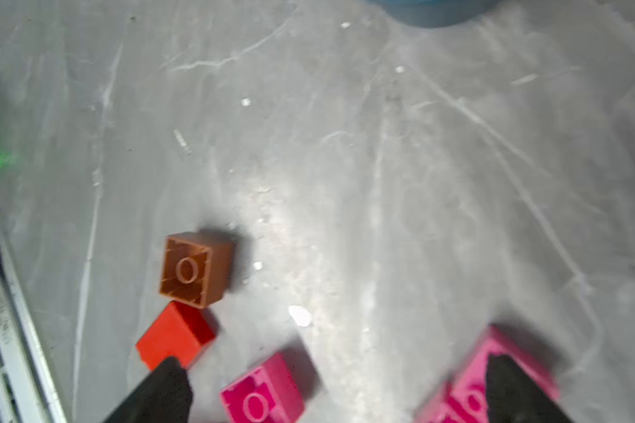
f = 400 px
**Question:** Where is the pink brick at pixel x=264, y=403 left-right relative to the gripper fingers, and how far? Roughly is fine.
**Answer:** left by 3 centimeters

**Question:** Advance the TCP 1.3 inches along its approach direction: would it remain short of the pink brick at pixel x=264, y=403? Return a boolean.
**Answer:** true

